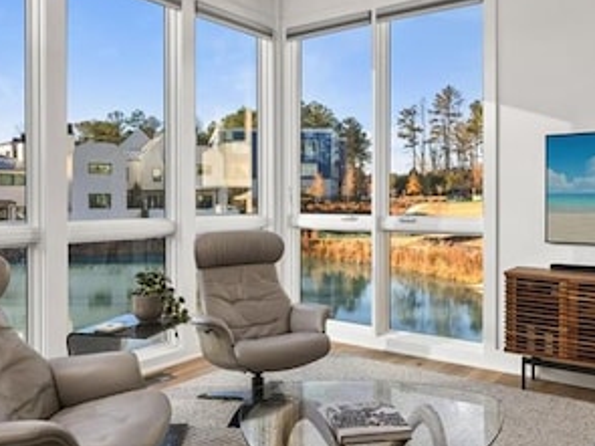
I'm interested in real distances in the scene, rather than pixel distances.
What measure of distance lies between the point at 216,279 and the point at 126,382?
1254mm

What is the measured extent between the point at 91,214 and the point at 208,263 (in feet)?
3.12

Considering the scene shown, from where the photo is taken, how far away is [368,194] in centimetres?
502

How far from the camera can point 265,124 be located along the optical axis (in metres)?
5.40

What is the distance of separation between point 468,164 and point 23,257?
3.09 metres

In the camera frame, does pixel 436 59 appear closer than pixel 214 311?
No

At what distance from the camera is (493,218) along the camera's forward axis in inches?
166

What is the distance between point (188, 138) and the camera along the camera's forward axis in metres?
4.67

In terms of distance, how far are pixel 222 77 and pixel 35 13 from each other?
5.37 ft

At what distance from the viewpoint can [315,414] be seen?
7.80ft

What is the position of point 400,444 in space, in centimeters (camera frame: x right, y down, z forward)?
(36, 77, 209)

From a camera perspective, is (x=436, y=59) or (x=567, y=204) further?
(x=436, y=59)

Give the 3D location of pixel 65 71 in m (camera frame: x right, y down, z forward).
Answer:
(-1.44, -0.95, 3.89)

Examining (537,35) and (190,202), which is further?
(190,202)

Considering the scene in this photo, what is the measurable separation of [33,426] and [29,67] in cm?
262

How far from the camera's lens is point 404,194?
15.8ft

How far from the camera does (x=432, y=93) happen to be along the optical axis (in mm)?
4641

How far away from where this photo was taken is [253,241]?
13.0 feet

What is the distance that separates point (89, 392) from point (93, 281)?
174cm

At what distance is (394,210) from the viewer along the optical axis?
4894 millimetres

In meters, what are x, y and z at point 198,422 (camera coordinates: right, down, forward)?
(-0.53, 1.08, 3.37)
